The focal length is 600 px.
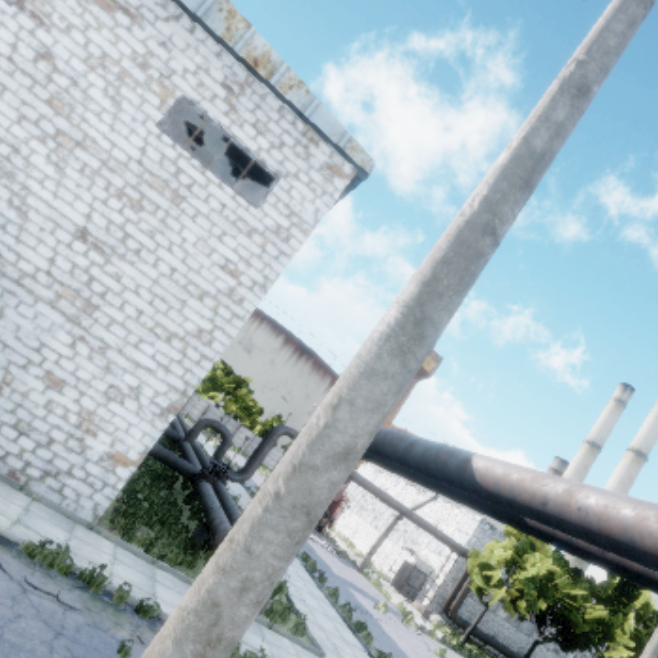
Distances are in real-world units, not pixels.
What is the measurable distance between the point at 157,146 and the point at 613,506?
1323 cm

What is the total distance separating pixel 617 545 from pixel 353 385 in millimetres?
3408

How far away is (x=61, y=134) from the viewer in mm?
14662

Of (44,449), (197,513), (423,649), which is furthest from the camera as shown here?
(423,649)

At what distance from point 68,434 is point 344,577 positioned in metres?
22.5

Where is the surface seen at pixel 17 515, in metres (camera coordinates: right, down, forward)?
(-5.97, 3.70, 12.00)

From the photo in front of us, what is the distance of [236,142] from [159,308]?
451 centimetres

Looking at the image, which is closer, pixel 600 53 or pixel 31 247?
pixel 600 53

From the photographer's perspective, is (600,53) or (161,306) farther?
(161,306)

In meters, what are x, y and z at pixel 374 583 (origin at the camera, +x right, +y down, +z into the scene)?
(3.04, 16.75, 37.63)

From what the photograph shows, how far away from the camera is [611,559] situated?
247 inches

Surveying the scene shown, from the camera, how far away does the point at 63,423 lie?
14.2m

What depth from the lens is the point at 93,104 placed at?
14887 mm

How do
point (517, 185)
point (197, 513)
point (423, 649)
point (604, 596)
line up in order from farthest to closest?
point (604, 596), point (423, 649), point (197, 513), point (517, 185)

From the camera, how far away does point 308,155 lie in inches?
638

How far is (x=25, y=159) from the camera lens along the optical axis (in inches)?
568

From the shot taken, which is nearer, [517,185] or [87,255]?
[517,185]

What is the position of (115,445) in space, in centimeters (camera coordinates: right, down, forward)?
(-493, 284, 1450)

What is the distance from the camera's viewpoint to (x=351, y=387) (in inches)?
141

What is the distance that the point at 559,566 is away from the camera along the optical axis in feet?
117

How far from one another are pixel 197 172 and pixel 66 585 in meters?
9.64

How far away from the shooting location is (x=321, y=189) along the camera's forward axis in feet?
53.3

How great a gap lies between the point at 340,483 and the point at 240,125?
13725 millimetres
